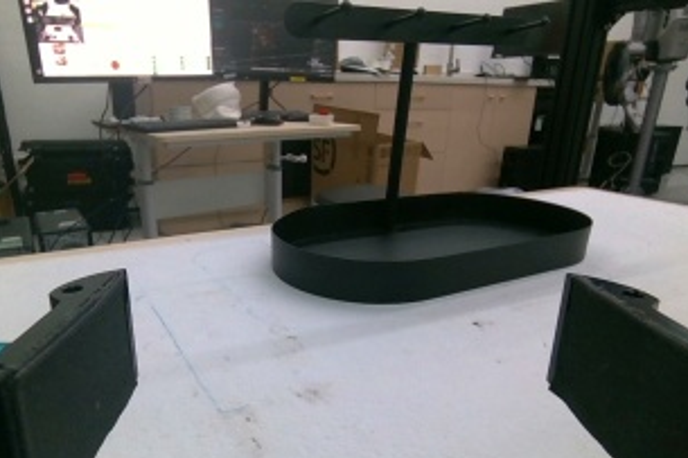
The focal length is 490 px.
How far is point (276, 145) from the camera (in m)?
2.049
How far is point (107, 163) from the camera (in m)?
2.607
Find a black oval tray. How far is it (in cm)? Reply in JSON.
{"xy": [425, 276], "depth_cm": 32.3}
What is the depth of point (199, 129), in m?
1.534
